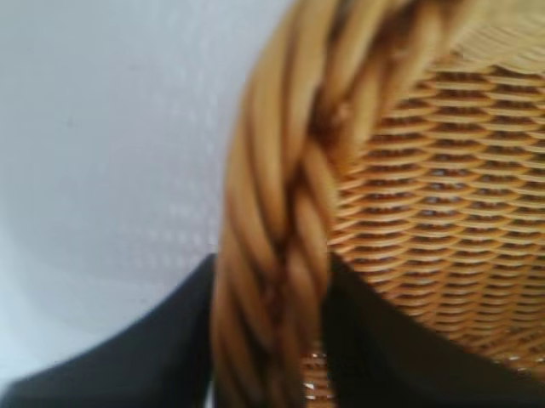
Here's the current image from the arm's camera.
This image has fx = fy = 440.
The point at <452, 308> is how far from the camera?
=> 170 mm
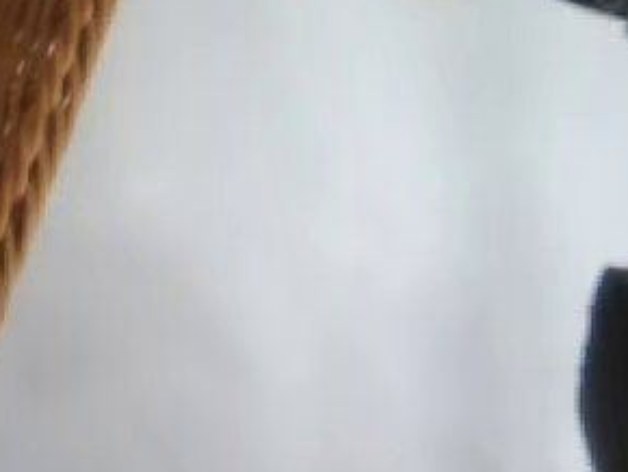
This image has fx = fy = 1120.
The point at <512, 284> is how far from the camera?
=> 566 mm
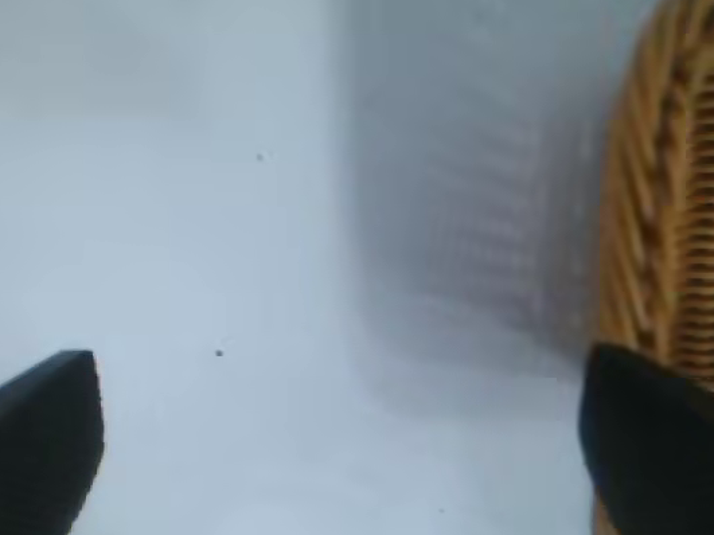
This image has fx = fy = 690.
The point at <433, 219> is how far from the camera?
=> 252 mm
